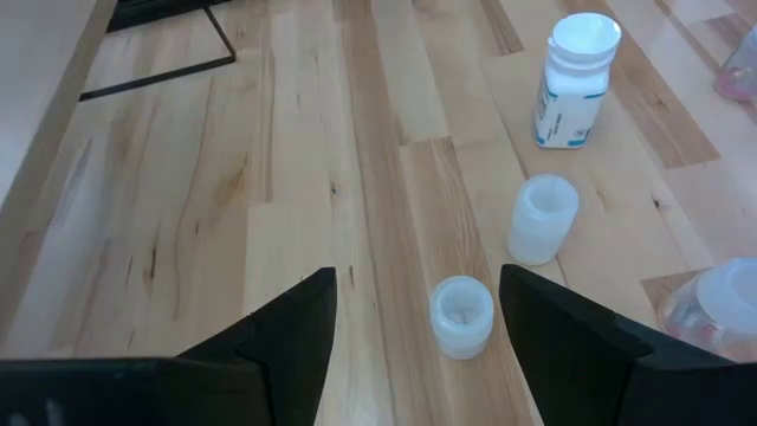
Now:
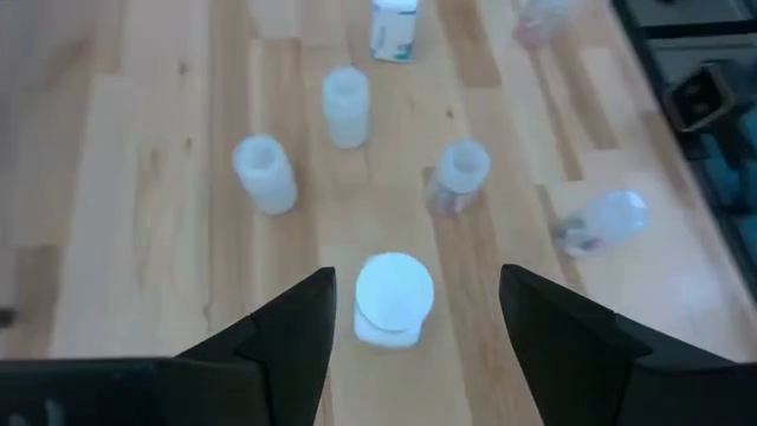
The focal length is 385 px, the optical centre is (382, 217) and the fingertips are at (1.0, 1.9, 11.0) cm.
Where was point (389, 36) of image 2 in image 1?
[566, 122]
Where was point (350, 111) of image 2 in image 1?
[556, 229]
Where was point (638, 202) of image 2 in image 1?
out of view
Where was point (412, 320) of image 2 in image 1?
out of view
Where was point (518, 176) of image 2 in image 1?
out of view
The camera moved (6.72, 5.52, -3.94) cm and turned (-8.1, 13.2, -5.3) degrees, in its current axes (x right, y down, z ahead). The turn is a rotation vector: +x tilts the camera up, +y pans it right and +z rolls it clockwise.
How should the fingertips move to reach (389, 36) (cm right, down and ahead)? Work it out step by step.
Match in image 1: (566, 122)
Lens distortion: small
Corrected for the turn = (566, 122) rotated by (8.1, -13.2, 5.3) degrees = (481, 85)
Parallax in x = 481 - 389 = 92 px
Pixels from centre = 481 - 382 = 99 px
Depth = (focal length * move right - pixels from centre * move ahead) / parallax = (385 * 6.72 - 99 * (-3.94)) / 92 = (2587.2 - (-390.06)) / 92 = 2977.26 / 92 = 32.4 cm
Right of the camera ~ 0.6 cm
Down from the camera ~ -15.4 cm
From the fingertips = (right, down, depth) - fingertips = (0.6, -15.4, 32.4) - (1.0, 1.9, 11.0) = (-0.4, -17.3, 21.4) cm
Between the fingers? no
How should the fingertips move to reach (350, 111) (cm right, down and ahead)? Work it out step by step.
Match in image 1: (556, 229)
Lens distortion: small
Corrected for the turn = (556, 229) rotated by (8.1, -13.2, 5.3) degrees = (459, 186)
Parallax in x = 459 - 350 = 109 px
Pixels from centre = 459 - 382 = 77 px
Depth = (focal length * move right - pixels from centre * move ahead) / parallax = (385 * 6.72 - 77 * (-3.94)) / 109 = (2587.2 - (-303.38)) / 109 = 2890.58 / 109 = 26.5 cm
Right of the camera = (x - centre x) * depth / focal length = (350 - 382) * 26.5 / 385 = -2.2 cm
Down from the camera = (y - centre y) * depth / focal length = (111 - 217) * 26.5 / 385 = -7.3 cm
From the fingertips = (right, down, depth) - fingertips = (-2.2, -7.3, 26.5) - (1.0, 1.9, 11.0) = (-3.2, -9.2, 15.5) cm
Between the fingers? no
